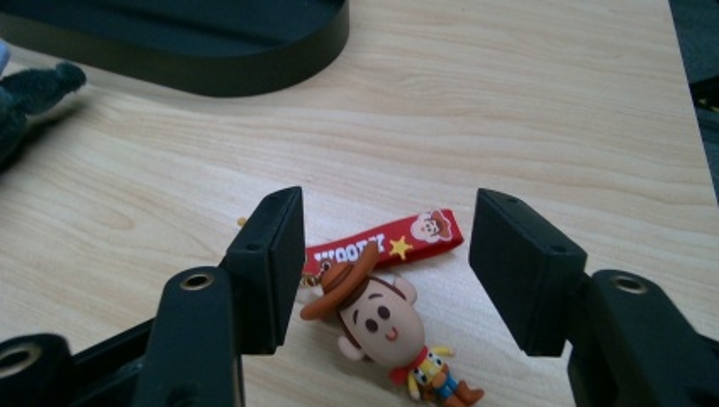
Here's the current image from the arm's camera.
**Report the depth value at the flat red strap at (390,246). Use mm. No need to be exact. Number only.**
166

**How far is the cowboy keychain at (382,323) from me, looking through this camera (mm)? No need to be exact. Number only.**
132

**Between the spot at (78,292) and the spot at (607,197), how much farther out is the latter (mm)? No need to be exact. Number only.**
28

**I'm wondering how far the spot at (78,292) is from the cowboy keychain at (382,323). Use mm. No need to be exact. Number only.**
136

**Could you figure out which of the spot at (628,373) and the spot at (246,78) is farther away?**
spot at (246,78)

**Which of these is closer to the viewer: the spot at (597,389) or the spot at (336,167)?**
spot at (597,389)

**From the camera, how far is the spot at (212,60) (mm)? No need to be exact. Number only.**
211

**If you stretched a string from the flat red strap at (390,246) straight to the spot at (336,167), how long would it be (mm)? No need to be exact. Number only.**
59

